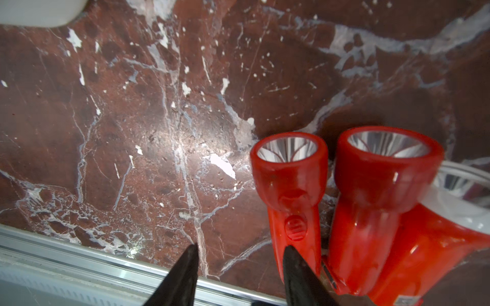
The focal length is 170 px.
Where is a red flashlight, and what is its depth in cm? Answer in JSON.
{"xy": [388, 160], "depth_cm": 8.3}
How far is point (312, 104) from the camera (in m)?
0.12
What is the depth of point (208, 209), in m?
0.17
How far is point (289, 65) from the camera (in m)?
0.11
